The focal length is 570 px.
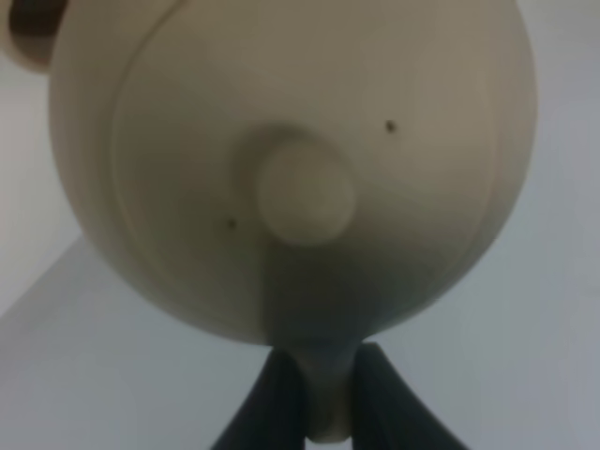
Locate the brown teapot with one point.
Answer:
(291,169)

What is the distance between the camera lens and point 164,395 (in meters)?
0.427

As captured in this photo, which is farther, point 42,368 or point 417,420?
point 42,368

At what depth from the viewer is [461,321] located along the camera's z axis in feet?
1.454

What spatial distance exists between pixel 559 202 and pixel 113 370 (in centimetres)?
34.7

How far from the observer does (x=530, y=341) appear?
1.447ft

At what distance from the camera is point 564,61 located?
1.233ft

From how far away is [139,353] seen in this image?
42.7 centimetres

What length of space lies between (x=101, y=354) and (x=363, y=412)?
1.249 ft

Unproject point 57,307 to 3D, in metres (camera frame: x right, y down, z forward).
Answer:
(-0.186, 0.062, 0.437)

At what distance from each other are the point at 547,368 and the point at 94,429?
0.347 meters

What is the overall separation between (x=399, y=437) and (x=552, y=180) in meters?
0.365

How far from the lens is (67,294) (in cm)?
43.4

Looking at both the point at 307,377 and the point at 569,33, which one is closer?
the point at 307,377

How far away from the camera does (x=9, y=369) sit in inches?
17.41

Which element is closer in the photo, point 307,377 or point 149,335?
point 307,377

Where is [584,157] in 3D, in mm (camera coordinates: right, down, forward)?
(194, -47, 397)

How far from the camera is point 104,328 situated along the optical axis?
43.3 centimetres
